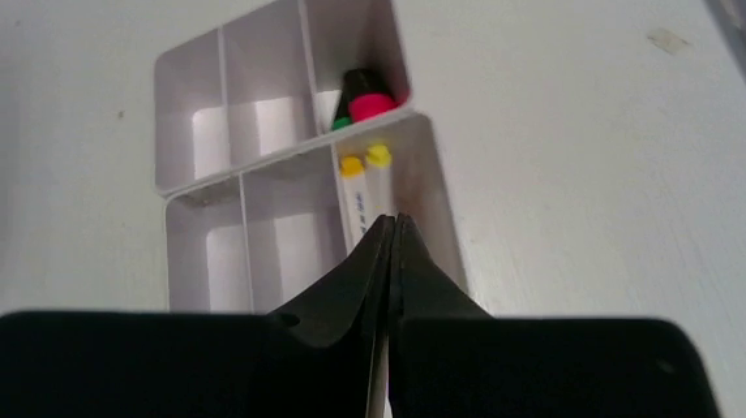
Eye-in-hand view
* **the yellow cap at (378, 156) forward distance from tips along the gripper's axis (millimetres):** 92
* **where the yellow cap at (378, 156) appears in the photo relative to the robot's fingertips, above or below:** above
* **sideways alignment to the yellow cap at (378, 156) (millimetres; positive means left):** +14
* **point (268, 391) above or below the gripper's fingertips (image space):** below
